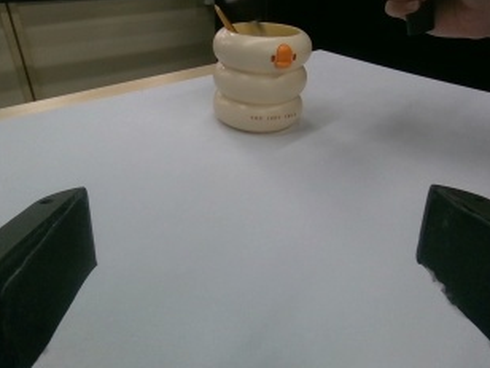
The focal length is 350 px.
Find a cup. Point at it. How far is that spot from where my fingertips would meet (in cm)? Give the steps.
Where the fingertips would meet: at (250, 200), depth: about 11.4 cm
Cup: at (261, 75), depth: about 34.1 cm
Forward = object depth - fingertip depth = 34.1 - 11.4 = 22.7 cm
Right of the fingertips: about 3.0 cm
Down from the fingertips: about -10.8 cm
Total distance = sqrt(forward^2 + right^2 + down^2) = sqrt(22.7^2 + 3.0^2 + (-10.8)^2) = 25.3 cm
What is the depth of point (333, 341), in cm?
17.9
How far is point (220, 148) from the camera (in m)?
0.347
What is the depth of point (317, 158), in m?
0.335
